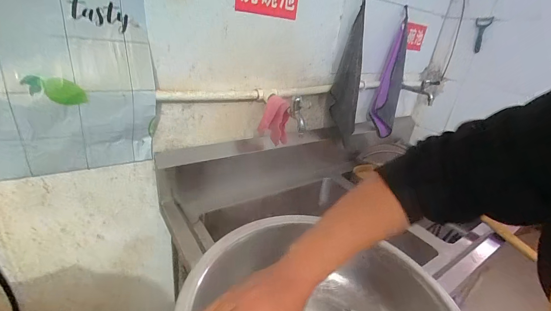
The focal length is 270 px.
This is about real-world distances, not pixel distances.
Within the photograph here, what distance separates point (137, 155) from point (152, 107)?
0.426 feet

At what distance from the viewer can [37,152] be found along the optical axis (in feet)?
1.775

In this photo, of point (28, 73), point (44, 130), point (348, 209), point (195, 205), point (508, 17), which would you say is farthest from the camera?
point (508, 17)

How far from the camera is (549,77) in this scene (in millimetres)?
1030

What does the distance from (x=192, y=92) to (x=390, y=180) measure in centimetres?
49.9

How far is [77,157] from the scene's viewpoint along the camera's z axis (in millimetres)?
594

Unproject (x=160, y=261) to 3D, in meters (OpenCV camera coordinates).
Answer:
(-0.361, 0.331, 0.852)

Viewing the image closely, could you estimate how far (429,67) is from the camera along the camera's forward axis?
1214mm

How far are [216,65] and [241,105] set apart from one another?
12.5cm

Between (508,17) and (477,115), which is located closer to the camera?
(508,17)

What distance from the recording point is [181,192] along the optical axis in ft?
2.372

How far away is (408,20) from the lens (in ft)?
3.365

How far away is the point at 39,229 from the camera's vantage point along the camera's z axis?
618 millimetres

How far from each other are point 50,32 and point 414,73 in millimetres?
1256

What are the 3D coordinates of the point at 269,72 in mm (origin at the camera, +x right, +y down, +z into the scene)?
(-17, -245, 804)

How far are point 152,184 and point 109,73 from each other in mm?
304

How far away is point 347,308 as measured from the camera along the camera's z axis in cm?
49.8

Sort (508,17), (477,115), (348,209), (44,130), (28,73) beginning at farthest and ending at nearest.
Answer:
(477,115) > (508,17) > (44,130) > (28,73) > (348,209)

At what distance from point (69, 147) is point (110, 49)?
223 mm

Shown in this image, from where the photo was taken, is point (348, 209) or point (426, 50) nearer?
point (348, 209)

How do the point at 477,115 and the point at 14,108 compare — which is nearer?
the point at 14,108

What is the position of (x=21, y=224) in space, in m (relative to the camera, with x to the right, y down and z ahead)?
(-0.553, 0.150, 0.593)

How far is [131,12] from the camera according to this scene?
54.8 cm
